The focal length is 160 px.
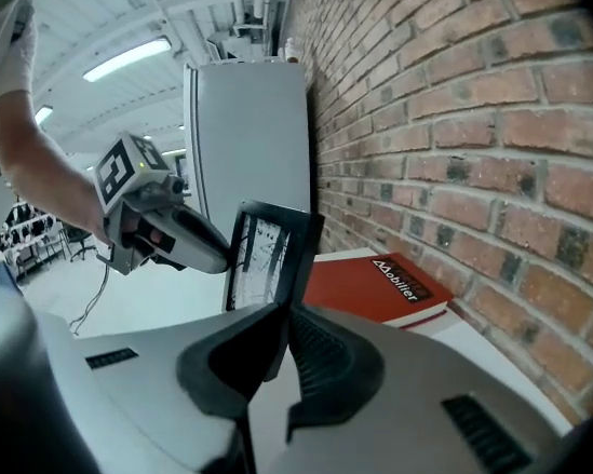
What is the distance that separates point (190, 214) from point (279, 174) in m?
0.570

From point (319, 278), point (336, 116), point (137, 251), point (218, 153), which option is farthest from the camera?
point (218, 153)

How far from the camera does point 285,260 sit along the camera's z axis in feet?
0.384

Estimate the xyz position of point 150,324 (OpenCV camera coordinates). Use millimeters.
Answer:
(-255, 162, 211)

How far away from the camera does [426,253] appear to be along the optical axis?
0.278 m

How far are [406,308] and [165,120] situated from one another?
5.369m

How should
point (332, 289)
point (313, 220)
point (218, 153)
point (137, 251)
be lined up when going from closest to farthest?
point (313, 220)
point (137, 251)
point (332, 289)
point (218, 153)

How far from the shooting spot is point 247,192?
693 mm

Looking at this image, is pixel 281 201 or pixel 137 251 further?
pixel 281 201

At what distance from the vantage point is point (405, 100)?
23.8 cm

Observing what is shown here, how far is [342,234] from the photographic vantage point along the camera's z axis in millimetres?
633

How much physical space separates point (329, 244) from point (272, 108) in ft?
2.221

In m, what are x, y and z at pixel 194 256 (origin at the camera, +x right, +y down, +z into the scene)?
(-0.103, 0.021, 0.150)

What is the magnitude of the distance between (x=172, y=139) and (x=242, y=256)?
535.3cm

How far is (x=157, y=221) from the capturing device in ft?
0.430

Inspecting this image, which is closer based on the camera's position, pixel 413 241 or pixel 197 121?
pixel 413 241

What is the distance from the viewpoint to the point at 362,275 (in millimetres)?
286

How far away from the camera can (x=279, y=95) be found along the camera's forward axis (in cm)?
56.8

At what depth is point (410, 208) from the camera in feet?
1.001

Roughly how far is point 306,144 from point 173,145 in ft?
16.946

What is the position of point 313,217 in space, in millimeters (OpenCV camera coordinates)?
(12, -13, 107)

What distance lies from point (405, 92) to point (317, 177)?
0.612 m

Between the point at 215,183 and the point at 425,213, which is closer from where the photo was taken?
the point at 425,213
